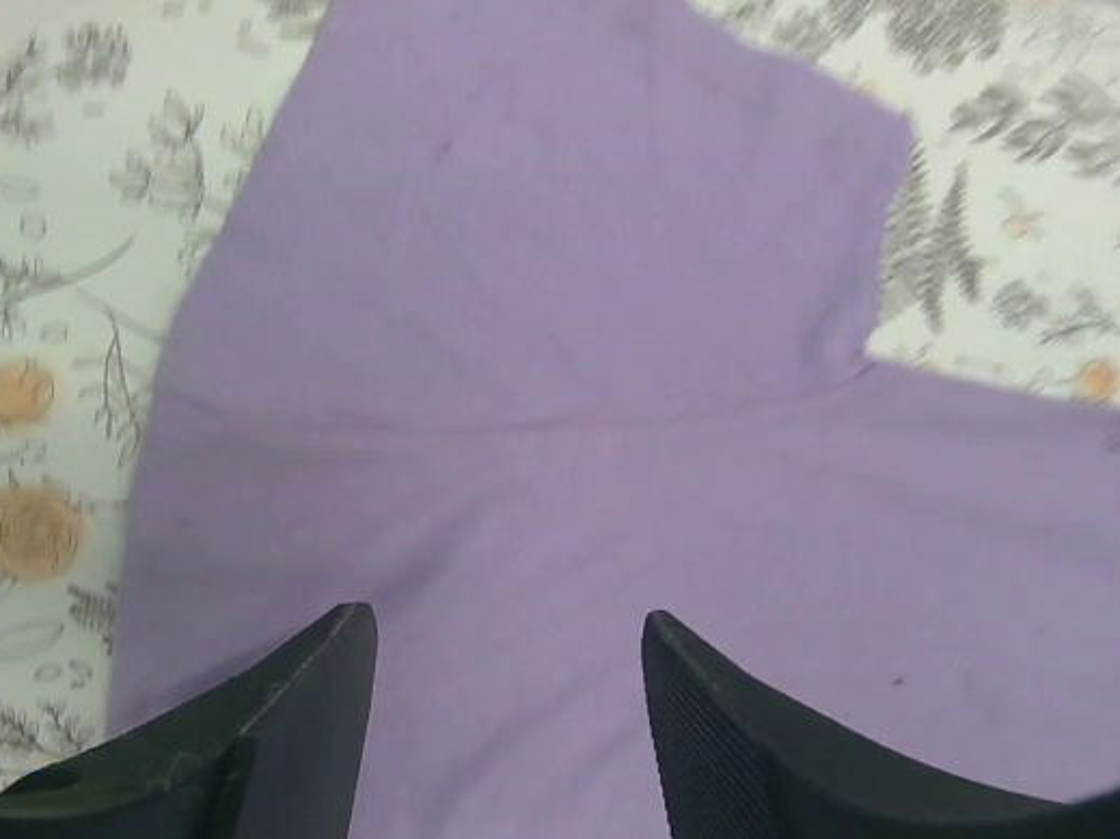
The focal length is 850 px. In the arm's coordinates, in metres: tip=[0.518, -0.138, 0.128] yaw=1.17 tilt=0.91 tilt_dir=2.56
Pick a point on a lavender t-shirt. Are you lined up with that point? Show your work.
Lavender t-shirt: at (518, 378)
Going straight down, the gripper lands at: (421, 589)
Error right in the picture: about 0.031 m
Error up in the picture: about 0.066 m
Picture right, in the arm's axes = (cos(yaw), sin(yaw)) = (cos(1.17), sin(1.17)) = (0.390, 0.921)
Picture up, in the arm's axes = (-sin(yaw), cos(yaw)) = (-0.921, 0.390)
Move = error right * picture right + error up * picture up = 0.031 * (0.390, 0.921) + 0.066 * (-0.921, 0.390) = (-0.049, 0.054) m
Target = tip + move = (0.518, -0.138) + (-0.049, 0.054) = (0.469, -0.084) m
Length of the move = sqrt((-0.049)^2 + 0.054^2) = 0.073 m
Lined up (within 0.02 m)? 0.073 >= 0.02, so no
